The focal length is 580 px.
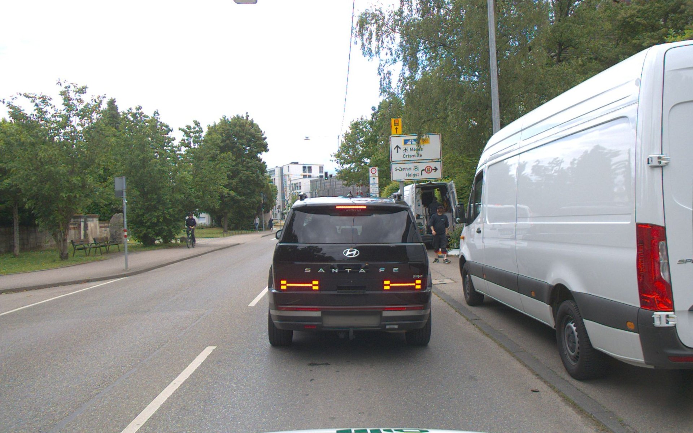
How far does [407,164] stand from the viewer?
22994mm

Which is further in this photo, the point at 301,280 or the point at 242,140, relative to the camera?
the point at 242,140

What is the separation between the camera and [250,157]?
5921cm

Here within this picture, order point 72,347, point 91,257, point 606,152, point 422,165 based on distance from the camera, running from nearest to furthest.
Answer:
point 606,152 → point 72,347 → point 422,165 → point 91,257

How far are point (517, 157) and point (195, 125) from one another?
96.9 ft

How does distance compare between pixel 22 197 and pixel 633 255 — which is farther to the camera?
pixel 22 197

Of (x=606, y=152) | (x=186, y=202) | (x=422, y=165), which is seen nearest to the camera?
(x=606, y=152)

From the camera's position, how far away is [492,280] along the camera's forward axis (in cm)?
826

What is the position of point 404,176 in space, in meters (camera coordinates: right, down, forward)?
(2.06, -1.36, 23.00)

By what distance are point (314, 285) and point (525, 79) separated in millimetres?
14224

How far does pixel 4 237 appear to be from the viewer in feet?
94.5

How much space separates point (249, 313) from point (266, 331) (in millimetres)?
1458

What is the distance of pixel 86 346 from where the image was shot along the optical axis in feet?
23.4

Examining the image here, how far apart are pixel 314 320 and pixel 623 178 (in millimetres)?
3183

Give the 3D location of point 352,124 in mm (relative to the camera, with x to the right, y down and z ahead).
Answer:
(83, -9049, 62551)

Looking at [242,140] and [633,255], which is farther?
[242,140]

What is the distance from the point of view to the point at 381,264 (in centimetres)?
603

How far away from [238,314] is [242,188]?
5065cm

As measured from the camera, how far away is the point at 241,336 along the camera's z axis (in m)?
7.41

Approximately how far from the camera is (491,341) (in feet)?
23.4

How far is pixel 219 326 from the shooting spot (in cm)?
806

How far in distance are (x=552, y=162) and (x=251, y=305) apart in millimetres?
5823

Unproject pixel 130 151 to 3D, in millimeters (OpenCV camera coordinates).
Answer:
(-11664, -3097, 30618)
